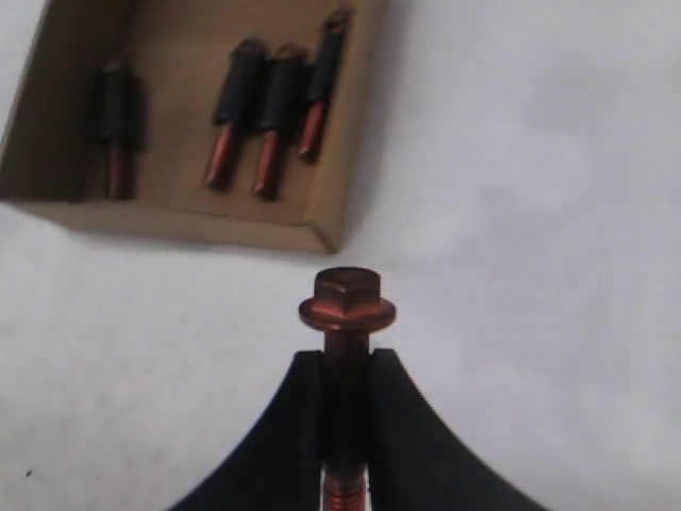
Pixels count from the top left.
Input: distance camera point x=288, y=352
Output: 0.255m
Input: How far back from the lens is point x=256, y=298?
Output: 0.265m
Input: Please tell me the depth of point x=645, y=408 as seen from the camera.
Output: 0.227m
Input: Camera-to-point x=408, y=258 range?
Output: 0.259m
